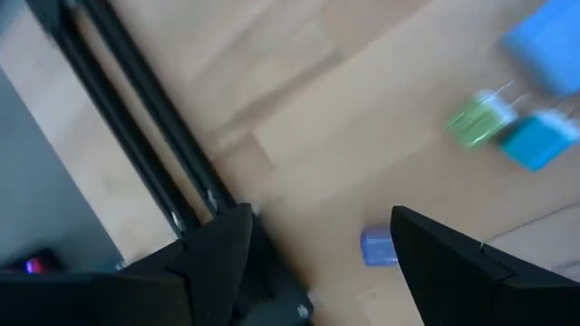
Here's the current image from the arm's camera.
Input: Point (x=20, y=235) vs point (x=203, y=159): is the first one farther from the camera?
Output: yes
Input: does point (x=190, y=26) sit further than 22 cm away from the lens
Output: yes
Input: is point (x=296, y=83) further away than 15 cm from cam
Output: yes
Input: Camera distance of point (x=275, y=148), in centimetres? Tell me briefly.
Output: In camera coordinates, point (x=275, y=148) has a depth of 28.3 cm.
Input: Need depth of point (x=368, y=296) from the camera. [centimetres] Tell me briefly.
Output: The camera's distance to point (x=368, y=296) comes out to 28.6 cm.
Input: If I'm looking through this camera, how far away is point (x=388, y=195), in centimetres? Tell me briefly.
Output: Point (x=388, y=195) lies at roughly 25.9 cm from the camera.
